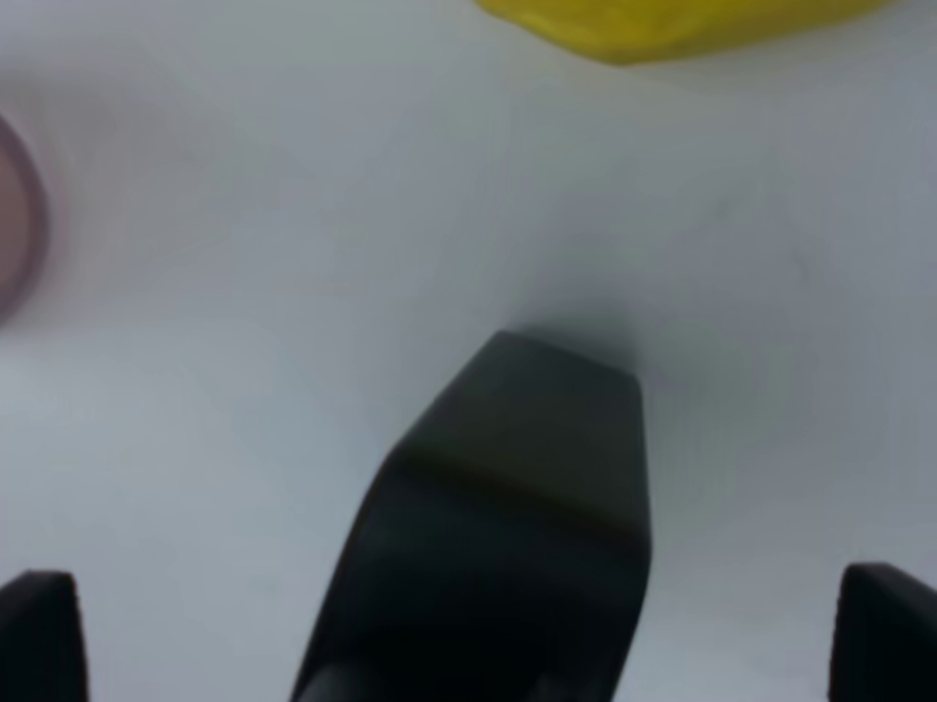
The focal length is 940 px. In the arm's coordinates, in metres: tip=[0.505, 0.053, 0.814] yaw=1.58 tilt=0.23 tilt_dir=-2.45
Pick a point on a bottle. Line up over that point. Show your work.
Bottle: at (497, 528)
Spot straight below the gripper: (469, 621)
Offset right in the image ~ 0.004 m
Offset up in the image ~ 0.015 m
Image right, in the arm's axes = (cos(yaw), sin(yaw)) = (cos(1.58), sin(1.58)) = (-0.009, 1.000)
Image up, in the arm's axes = (-sin(yaw), cos(yaw)) = (-1.000, -0.009)
Move = offset right * image right + offset up * image up = 0.004 * (-0.009, 1.000) + 0.015 * (-1.000, -0.009) = (-0.015, 0.004) m
New position = tip + move = (0.505, 0.053) + (-0.015, 0.004) = (0.490, 0.057) m
Distance to move = sqrt((-0.015)**2 + 0.004**2) = 0.016 m
Lined up before the move (within 0.02 m)? 0.016 < 0.02, so yes
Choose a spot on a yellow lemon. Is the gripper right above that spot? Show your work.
Yellow lemon: at (670, 18)
Spot straight below the gripper: (469, 621)
Offset right in the image ~ 0.026 m
Offset up in the image ~ 0.077 m
Image right, in the arm's axes = (cos(yaw), sin(yaw)) = (cos(1.58), sin(1.58)) = (-0.009, 1.000)
Image up, in the arm's axes = (-sin(yaw), cos(yaw)) = (-1.000, -0.009)
Move = offset right * image right + offset up * image up = 0.026 * (-0.009, 1.000) + 0.077 * (-1.000, -0.009) = (-0.077, 0.025) m
New position = tip + move = (0.505, 0.053) + (-0.077, 0.025) = (0.428, 0.078) m
Distance to move = sqrt((-0.077)**2 + 0.025**2) = 0.081 m
Lined up (within 0.02 m)? 0.081 >= 0.02, so no
